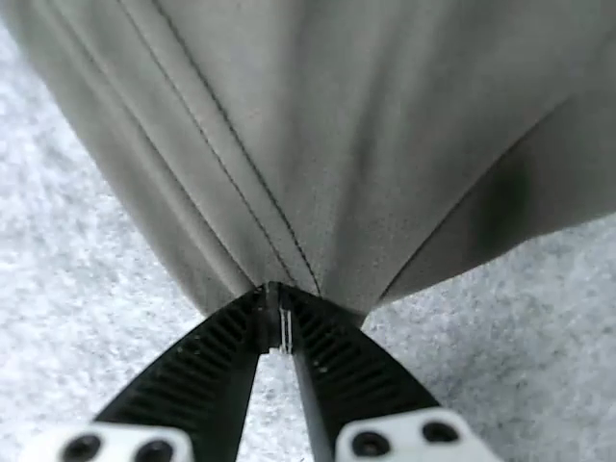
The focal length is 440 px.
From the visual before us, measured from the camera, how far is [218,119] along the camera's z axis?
106 millimetres

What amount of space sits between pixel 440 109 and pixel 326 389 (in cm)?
7.1

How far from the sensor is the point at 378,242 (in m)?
0.12

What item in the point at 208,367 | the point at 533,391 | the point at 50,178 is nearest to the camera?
the point at 208,367

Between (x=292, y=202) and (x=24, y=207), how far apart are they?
0.07 m

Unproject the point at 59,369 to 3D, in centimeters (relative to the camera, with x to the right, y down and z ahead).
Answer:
(-7.7, 4.6, 14.3)

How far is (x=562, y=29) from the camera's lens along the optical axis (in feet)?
0.32

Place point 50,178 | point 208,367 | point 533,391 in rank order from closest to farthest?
point 208,367, point 50,178, point 533,391

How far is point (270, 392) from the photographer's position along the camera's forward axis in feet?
0.48

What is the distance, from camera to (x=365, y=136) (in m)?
0.11

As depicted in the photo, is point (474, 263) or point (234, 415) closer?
point (234, 415)

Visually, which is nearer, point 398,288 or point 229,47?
point 229,47

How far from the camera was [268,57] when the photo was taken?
100 mm

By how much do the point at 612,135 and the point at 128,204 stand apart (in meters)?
0.12

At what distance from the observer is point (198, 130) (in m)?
0.11

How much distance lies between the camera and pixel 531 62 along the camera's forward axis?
0.10 metres

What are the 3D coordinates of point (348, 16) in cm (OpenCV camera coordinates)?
(1.2, -4.6, 9.7)

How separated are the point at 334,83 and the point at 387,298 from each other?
0.207 feet

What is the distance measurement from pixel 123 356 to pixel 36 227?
4.9 cm

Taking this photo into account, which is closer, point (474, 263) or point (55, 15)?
point (55, 15)

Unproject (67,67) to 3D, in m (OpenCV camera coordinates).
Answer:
(-0.053, -0.037, 0.102)

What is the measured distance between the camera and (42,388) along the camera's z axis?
0.15 meters

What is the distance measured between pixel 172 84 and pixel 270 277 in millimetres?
57
